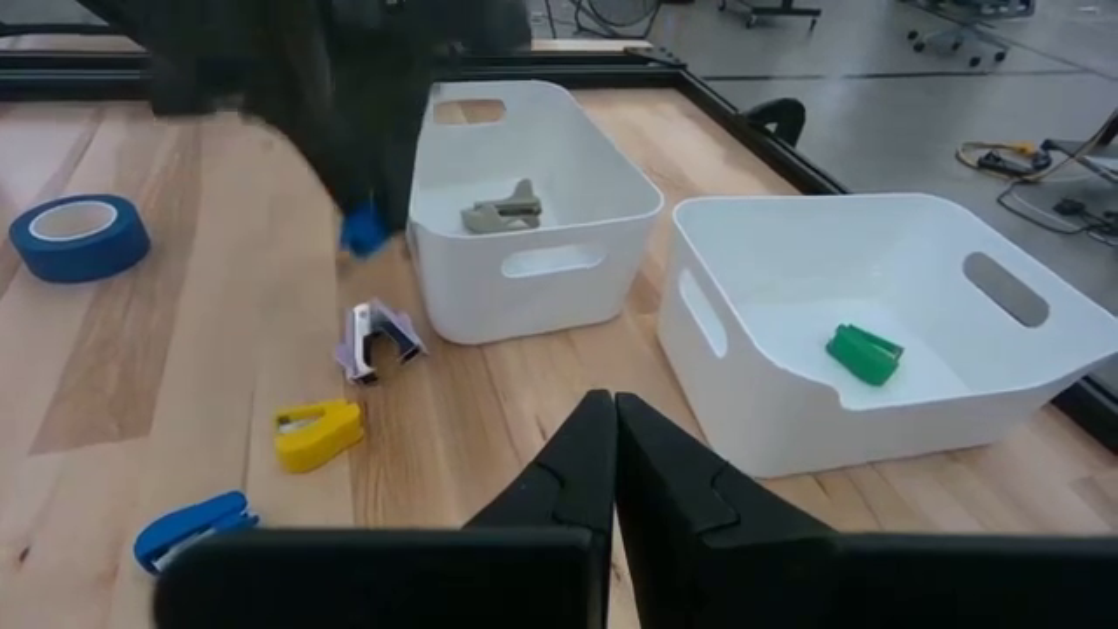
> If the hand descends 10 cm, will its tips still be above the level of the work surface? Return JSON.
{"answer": true}
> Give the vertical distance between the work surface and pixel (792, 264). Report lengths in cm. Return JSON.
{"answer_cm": 3.5}
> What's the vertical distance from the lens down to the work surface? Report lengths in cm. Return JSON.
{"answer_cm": 23.7}
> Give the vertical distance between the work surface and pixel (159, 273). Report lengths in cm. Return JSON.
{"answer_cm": 0.0}
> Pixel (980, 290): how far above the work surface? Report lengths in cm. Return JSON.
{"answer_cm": 5.2}
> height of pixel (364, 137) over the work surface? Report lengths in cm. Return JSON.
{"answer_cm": 11.1}
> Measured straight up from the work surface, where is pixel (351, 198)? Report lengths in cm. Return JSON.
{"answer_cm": 7.6}
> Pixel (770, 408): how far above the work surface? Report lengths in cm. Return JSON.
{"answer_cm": 5.4}
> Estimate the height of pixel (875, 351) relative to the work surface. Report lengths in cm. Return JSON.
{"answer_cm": 2.1}
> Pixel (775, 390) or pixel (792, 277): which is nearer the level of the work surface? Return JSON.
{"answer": "pixel (792, 277)"}
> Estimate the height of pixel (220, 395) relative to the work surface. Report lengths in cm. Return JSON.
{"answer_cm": 0.0}
